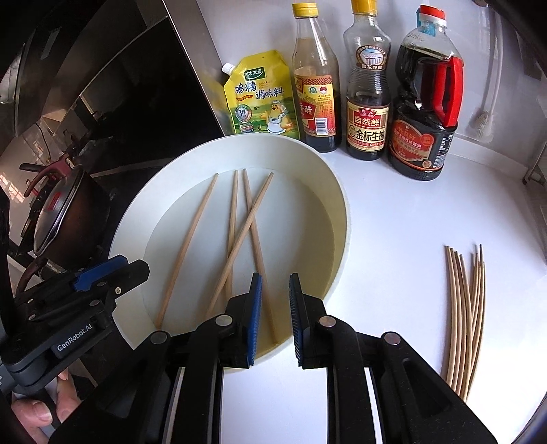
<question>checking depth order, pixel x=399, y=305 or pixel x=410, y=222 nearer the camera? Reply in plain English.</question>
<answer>Looking at pixel x=399, y=305 and pixel x=410, y=222, the camera sits closer to pixel x=399, y=305.</answer>
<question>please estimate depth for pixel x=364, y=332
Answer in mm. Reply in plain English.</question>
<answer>Pixel x=364, y=332 has a depth from the camera of 183 mm.</answer>
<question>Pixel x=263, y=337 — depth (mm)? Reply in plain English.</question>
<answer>The camera sees pixel x=263, y=337 at a depth of 180 mm.</answer>
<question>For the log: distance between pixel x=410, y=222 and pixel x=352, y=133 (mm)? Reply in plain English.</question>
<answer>The direct distance between pixel x=410, y=222 and pixel x=352, y=133 works out to 152 mm.</answer>
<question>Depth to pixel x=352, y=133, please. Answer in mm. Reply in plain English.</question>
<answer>Measured from the camera, pixel x=352, y=133 is 271 mm away.</answer>
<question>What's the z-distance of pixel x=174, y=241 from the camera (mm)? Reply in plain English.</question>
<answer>The range from the camera to pixel x=174, y=241 is 266 mm.</answer>
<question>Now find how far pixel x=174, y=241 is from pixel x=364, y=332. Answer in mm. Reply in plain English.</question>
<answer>The 3D distance between pixel x=364, y=332 and pixel x=174, y=241 comes to 259 mm.</answer>
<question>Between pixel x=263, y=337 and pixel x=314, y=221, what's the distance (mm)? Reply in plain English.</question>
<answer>distance from pixel x=263, y=337 to pixel x=314, y=221 is roughly 136 mm</answer>
